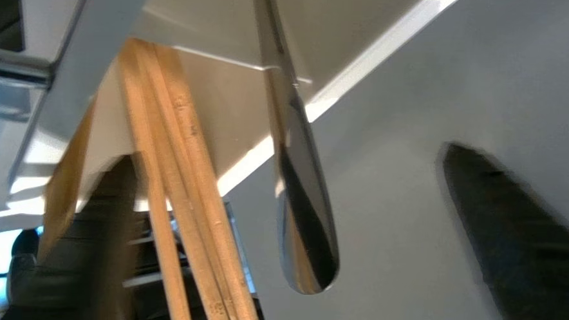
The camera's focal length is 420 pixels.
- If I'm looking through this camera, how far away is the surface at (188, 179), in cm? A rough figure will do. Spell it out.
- sixteen centimetres
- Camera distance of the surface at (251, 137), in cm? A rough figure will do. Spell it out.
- sixteen centimetres
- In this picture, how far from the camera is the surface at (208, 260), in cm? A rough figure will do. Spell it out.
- sixteen centimetres
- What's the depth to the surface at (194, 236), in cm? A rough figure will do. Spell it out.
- sixteen centimetres
